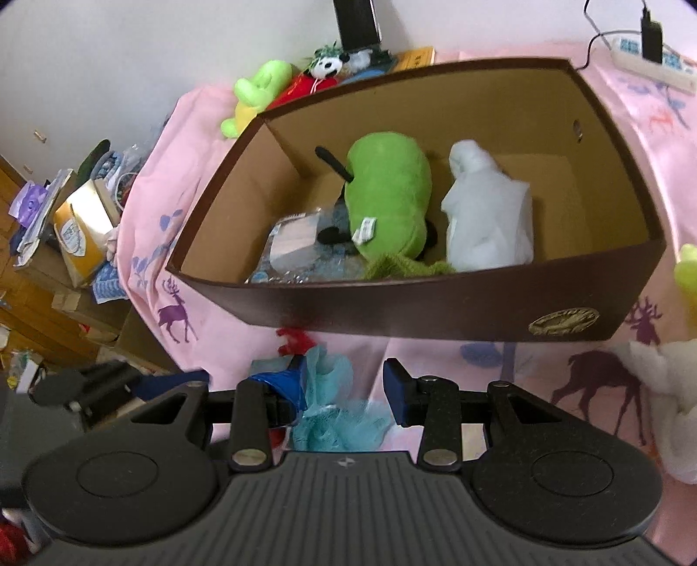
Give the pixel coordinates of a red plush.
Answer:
(305, 87)

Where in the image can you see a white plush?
(662, 388)

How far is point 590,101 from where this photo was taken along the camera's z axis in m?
0.155

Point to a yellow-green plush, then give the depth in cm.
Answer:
(257, 92), 48.6 cm

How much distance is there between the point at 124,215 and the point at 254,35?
0.460 metres

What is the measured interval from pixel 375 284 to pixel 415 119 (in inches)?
8.70

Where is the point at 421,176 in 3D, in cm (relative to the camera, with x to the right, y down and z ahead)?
(5.8, -8.7, 24.6)

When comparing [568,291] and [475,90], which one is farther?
[475,90]

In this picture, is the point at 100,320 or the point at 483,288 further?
the point at 100,320

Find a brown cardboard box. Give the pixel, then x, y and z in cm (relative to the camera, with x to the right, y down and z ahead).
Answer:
(436, 309), at (4.4, 1.3, 16.2)

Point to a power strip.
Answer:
(668,74)

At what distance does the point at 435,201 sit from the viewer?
0.291 metres

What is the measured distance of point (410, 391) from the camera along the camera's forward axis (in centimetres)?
9.5

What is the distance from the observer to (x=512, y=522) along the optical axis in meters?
0.037

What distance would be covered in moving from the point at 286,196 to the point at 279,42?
426 mm

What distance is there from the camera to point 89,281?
650mm

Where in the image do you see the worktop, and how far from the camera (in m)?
(514, 362), 0.196 m

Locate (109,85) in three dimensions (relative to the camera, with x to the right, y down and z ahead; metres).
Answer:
(-0.721, -0.600, 0.636)

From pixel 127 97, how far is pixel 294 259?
2.988 ft

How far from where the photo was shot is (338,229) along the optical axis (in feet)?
0.920

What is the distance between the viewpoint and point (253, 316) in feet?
0.863

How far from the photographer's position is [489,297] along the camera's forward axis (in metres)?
0.136
